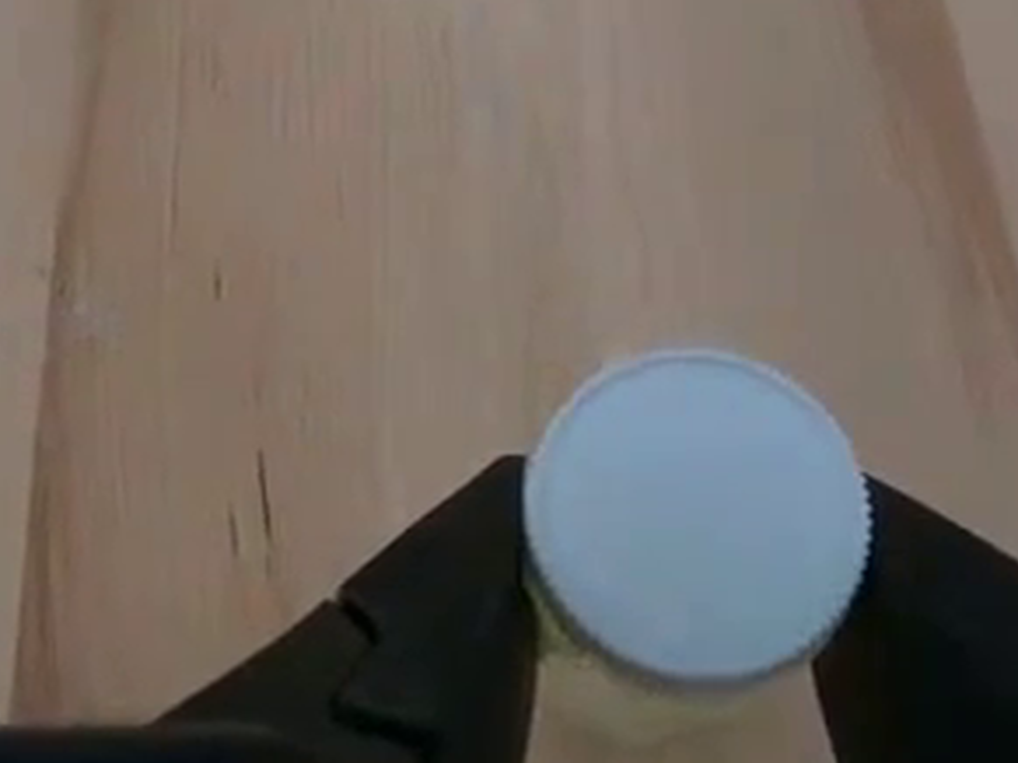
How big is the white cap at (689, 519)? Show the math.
Physical size ~ 2.6 cm
Edges: (522, 519), (869, 519)
Size in the image = 869 - 522 = 347 px
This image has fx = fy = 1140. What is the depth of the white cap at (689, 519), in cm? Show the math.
Depth = focal length * physical size / size in the image = 1140 * 2.6 / 347 = 8.5 cm
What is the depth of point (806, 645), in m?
0.082
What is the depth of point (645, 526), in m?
0.084
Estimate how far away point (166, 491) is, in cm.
14.9
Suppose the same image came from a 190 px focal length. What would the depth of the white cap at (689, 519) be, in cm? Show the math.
Depth = focal length * physical size / size in the image = 190 * 2.6 / 347 = 1.4 cm
